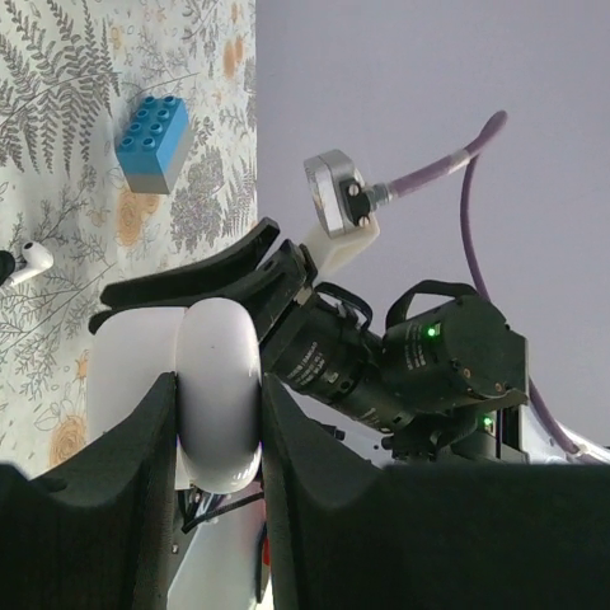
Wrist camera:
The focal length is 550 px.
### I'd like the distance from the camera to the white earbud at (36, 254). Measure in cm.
30.1 cm

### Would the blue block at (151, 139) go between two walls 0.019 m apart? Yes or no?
no

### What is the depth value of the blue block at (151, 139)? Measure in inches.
14.9 in

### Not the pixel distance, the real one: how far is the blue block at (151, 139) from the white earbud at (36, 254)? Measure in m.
0.128 m

